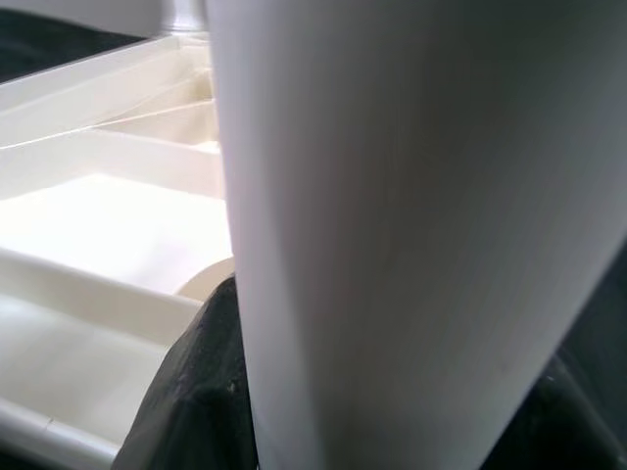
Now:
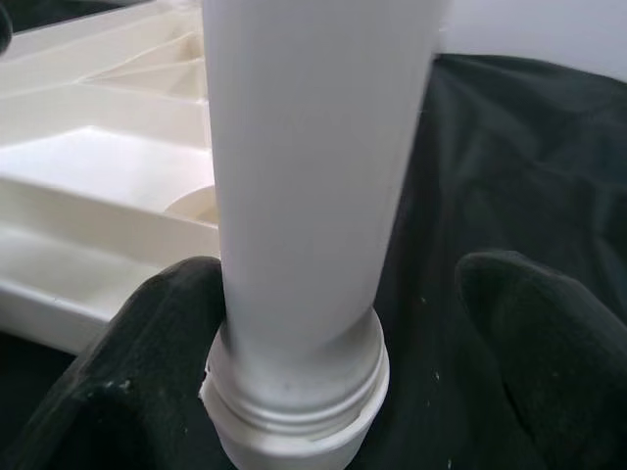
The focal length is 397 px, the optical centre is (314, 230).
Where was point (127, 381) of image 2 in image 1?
on the gripper
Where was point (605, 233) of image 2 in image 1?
out of view
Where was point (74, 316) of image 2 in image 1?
[65, 448]
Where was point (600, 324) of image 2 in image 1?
on the gripper
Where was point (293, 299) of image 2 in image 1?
out of view
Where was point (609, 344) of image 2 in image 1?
on the gripper
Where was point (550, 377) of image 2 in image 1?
on the gripper
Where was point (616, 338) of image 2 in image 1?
on the gripper
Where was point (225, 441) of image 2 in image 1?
out of view
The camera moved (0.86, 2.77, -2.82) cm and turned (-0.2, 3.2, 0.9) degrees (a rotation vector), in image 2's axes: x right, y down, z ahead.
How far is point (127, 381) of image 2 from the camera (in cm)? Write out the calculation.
Match in image 1: it moves with the camera, so can't triangulate
Estimated depth ~ 5.5 cm
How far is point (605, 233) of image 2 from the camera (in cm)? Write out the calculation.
Match in image 1: out of view, so can't triangulate
Estimated depth ~ 23.8 cm
